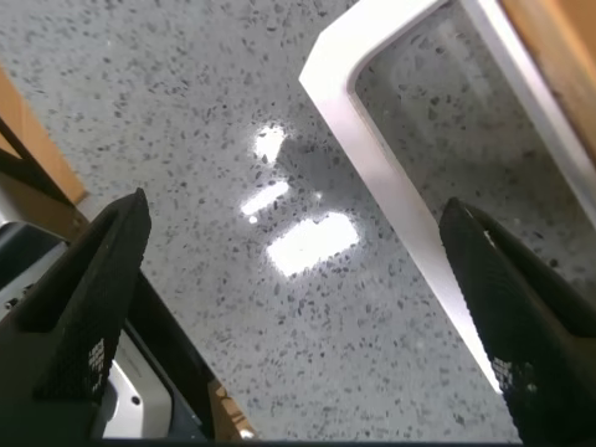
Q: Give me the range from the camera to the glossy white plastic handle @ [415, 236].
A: About 0.143 m
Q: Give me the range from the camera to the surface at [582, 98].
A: About 0.096 m
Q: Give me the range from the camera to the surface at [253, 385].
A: About 0.223 m
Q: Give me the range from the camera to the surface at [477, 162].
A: About 0.162 m
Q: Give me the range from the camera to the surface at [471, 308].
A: About 0.115 m
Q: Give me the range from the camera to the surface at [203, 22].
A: About 0.173 m
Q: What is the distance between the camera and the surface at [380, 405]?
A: About 0.205 m
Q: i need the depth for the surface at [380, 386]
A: About 0.202 m
